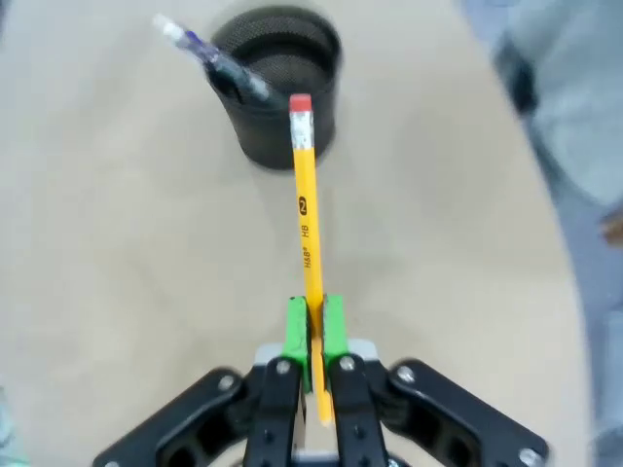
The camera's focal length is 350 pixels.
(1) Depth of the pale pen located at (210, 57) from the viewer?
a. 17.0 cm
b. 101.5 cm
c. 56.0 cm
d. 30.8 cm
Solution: a.
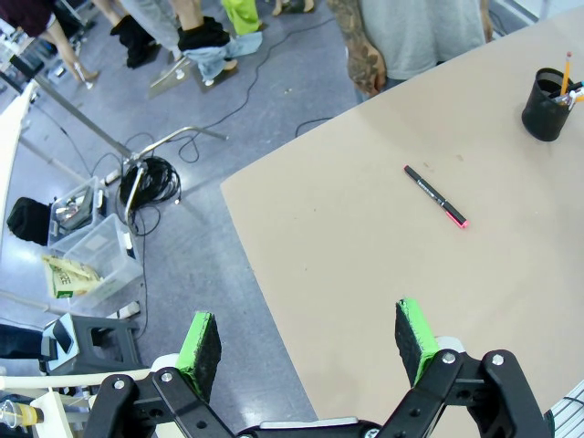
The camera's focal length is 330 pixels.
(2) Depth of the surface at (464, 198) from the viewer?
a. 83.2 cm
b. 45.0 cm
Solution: b.
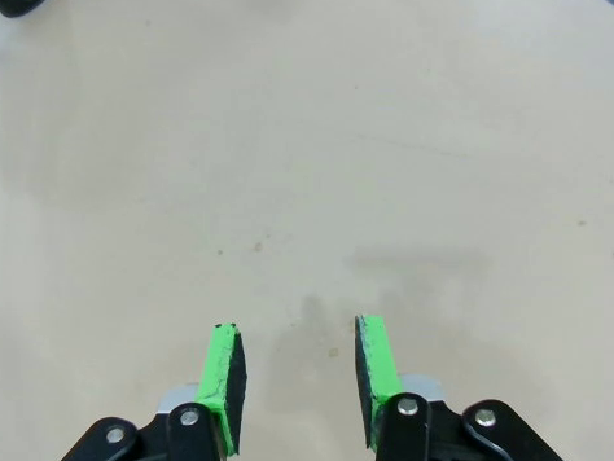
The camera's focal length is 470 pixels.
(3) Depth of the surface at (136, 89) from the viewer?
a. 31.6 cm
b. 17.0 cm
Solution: a.
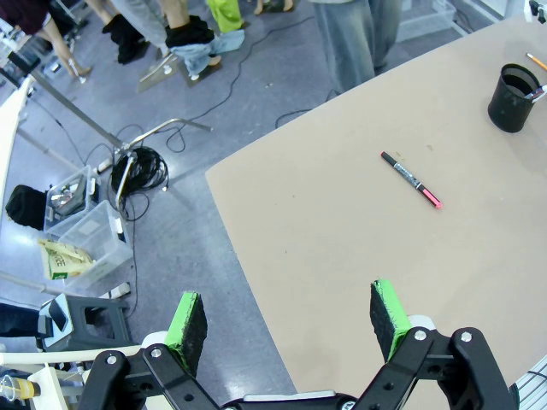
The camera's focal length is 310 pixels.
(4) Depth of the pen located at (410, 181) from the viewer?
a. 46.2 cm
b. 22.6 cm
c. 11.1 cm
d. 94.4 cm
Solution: a.
